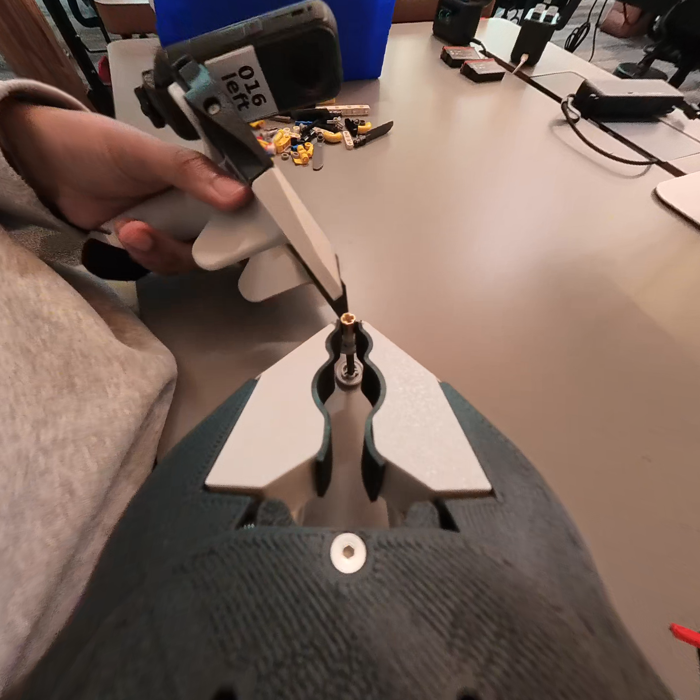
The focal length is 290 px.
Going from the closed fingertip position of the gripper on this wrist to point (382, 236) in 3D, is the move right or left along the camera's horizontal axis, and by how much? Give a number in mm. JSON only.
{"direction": "right", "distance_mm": 29}

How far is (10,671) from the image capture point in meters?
0.102

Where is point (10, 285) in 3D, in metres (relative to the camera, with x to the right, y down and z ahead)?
(-0.148, -0.028, 0.128)

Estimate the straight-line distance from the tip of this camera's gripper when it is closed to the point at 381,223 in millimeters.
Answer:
164

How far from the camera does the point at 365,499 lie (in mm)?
161

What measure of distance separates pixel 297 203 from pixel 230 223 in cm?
3.8

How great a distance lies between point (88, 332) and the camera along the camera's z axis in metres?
0.143

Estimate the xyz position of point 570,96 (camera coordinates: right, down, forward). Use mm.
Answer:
(304, -350, 405)

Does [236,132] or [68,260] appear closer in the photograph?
[236,132]

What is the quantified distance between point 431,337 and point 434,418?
0.143 meters

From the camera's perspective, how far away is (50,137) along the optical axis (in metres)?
0.144

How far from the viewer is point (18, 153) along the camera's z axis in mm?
148

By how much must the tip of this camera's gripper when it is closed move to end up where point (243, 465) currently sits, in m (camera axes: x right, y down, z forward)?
(-0.025, 0.041, -0.084)

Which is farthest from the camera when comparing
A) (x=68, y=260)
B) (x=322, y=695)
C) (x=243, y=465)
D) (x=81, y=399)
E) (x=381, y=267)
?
(x=68, y=260)

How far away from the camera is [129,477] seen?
5.89 inches

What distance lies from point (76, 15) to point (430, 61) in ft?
6.722

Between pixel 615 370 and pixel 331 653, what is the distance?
0.849ft

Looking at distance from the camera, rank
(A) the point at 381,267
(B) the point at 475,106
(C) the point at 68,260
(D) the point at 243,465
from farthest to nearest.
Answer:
(B) the point at 475,106
(C) the point at 68,260
(A) the point at 381,267
(D) the point at 243,465

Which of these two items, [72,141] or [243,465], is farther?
[72,141]

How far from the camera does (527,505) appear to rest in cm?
6.1

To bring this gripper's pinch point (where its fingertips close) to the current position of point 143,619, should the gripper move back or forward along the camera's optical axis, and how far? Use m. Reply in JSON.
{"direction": "back", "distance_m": 0.110}

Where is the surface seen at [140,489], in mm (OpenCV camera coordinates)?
(-45, 30, 63)

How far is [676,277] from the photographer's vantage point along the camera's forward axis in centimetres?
26.1

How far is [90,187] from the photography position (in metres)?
0.156

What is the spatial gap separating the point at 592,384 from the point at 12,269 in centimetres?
33.4

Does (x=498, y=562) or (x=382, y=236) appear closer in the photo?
(x=498, y=562)

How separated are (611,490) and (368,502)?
14.1cm
